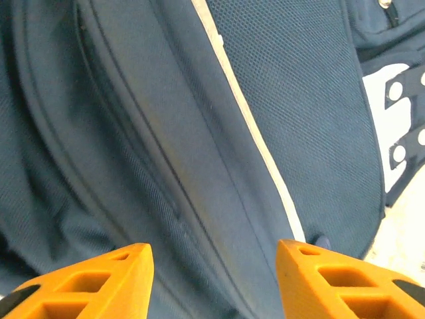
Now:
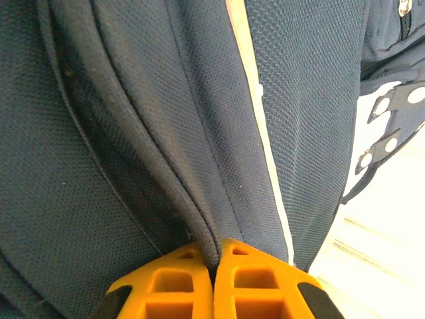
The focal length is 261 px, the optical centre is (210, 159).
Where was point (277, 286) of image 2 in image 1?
on the gripper
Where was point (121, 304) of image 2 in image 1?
on the gripper
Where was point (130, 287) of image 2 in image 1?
on the gripper
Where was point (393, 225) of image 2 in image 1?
out of view
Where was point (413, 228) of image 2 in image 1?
out of view
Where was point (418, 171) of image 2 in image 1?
out of view
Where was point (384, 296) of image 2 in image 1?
out of view
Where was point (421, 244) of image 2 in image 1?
out of view
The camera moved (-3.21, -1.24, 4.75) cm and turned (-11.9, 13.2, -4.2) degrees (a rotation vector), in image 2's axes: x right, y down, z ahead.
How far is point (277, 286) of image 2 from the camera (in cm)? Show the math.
In image 1: it moves with the camera, so can't triangulate
Estimated depth ≈ 6.3 cm
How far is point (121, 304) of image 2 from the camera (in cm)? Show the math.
In image 1: it moves with the camera, so can't triangulate
Estimated depth ≈ 5.7 cm
